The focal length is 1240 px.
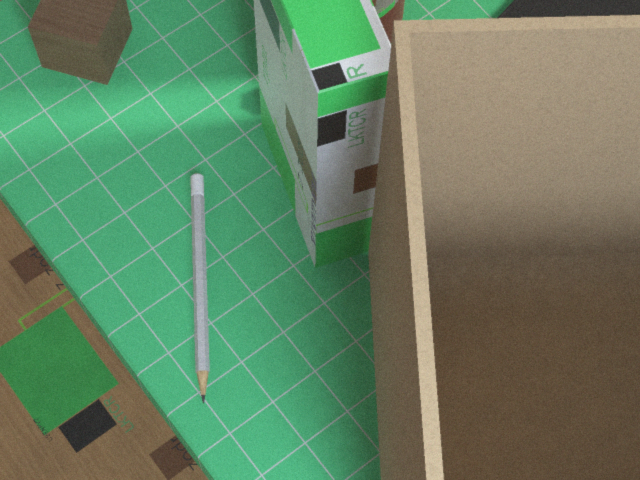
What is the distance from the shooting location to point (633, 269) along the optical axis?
0.679 m

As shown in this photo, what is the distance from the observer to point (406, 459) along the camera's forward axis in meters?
0.481

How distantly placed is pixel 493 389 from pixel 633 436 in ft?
0.246

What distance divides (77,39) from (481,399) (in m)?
0.297

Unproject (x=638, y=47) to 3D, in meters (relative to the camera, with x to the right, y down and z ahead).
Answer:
(0.128, -0.077, 0.499)

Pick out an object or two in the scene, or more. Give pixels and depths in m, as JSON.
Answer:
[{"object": "box", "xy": [324, 114], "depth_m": 0.534}, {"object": "cube", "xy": [81, 36], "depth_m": 0.694}]

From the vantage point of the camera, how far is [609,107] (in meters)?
0.541

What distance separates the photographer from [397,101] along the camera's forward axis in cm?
47.9

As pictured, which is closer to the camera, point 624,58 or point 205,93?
point 624,58

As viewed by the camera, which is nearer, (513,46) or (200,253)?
(513,46)

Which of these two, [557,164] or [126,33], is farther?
[126,33]

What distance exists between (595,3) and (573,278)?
0.590 ft

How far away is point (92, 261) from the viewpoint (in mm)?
681

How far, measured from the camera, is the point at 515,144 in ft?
1.863

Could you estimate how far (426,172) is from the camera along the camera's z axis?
59.0 centimetres

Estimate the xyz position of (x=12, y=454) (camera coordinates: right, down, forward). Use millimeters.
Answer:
(-390, 272, 1576)

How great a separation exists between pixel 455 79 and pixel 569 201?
136 mm

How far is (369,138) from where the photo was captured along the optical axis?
0.567 m
